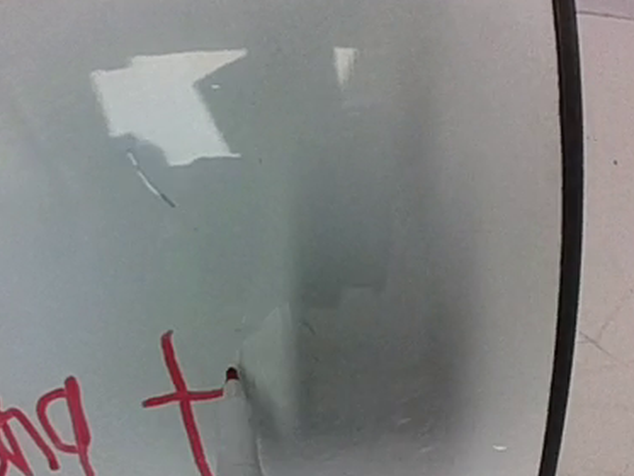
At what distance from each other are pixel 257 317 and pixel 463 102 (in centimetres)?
7.2

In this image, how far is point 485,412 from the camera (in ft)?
0.52

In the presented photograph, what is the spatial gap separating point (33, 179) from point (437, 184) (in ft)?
0.32

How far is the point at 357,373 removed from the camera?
0.500 ft

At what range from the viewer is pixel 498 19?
124 mm

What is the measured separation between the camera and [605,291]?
284mm

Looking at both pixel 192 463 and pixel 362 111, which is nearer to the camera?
pixel 362 111

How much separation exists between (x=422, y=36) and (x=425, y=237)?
0.05m

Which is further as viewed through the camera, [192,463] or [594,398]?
[594,398]

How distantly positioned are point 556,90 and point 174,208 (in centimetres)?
9.5

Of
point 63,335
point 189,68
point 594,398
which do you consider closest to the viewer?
point 189,68

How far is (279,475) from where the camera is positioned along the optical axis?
0.533 feet

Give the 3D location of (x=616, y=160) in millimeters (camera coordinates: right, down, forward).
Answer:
(192, -51, 341)

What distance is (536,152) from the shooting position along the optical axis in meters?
0.14

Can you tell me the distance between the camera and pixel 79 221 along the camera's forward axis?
13.4 centimetres

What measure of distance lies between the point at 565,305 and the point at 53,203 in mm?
135

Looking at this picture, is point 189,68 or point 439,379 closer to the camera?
point 189,68

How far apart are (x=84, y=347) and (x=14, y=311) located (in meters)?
0.02

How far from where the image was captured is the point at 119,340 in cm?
14.6

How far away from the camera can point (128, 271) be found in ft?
0.46

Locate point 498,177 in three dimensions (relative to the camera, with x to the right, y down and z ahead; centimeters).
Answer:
(4.4, -1.5, 13.7)

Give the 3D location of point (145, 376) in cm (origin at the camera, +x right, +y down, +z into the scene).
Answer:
(-4.6, 3.7, 14.9)

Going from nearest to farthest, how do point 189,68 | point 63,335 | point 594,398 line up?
point 189,68, point 63,335, point 594,398
